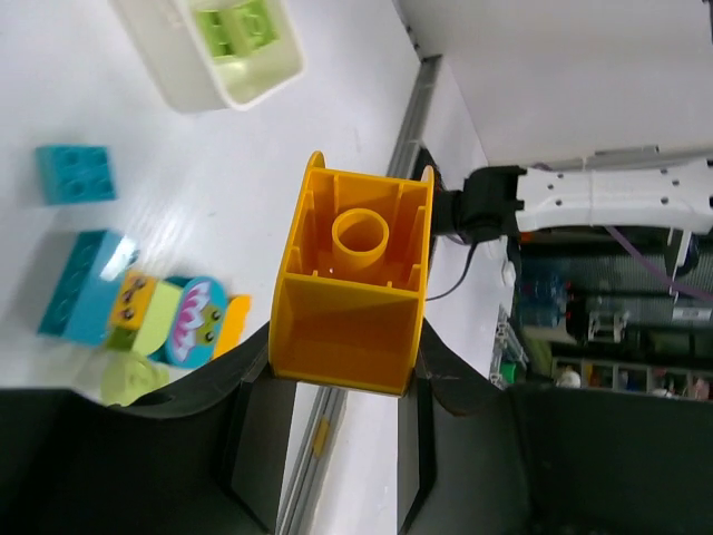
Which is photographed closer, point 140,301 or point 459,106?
point 140,301

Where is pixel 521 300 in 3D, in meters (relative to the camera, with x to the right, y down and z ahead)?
(1.593, 0.278, 4.210)

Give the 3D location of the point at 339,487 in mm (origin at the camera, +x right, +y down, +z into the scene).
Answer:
(-19, 233, 470)

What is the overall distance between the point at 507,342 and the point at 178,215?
84.9 cm

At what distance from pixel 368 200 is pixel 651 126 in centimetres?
80.7

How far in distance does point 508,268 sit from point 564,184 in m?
0.535

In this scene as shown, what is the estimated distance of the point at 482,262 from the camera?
0.890 meters

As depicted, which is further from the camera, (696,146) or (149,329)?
(696,146)

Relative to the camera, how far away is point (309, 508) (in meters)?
0.428

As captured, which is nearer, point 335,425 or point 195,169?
point 195,169

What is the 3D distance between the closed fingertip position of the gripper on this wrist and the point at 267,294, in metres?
0.250

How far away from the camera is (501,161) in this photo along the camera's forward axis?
88.7 centimetres

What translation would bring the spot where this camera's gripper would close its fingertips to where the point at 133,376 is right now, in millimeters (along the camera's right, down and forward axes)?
(-130, 47, 115)

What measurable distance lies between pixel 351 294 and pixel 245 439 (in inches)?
1.45

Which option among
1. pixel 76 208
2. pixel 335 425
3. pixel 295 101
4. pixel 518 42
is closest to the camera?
pixel 76 208

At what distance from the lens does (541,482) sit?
30 mm

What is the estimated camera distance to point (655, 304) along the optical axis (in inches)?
157.24

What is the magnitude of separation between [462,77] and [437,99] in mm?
99

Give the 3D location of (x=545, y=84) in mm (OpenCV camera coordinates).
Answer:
(308, -306, 708)

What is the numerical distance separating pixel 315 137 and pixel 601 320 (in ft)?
14.968

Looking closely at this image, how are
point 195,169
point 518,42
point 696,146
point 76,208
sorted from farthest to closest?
point 696,146 > point 518,42 > point 195,169 > point 76,208

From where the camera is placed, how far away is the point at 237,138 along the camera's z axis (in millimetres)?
359

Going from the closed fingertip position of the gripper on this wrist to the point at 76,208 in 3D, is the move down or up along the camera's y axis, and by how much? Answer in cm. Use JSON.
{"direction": "up", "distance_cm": 5.4}

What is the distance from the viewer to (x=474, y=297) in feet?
2.770

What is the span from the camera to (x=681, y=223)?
45.0cm

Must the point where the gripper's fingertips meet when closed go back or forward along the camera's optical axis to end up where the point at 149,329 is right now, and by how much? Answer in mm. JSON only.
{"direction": "forward", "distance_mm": 113}

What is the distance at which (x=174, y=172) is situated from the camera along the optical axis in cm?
31.0
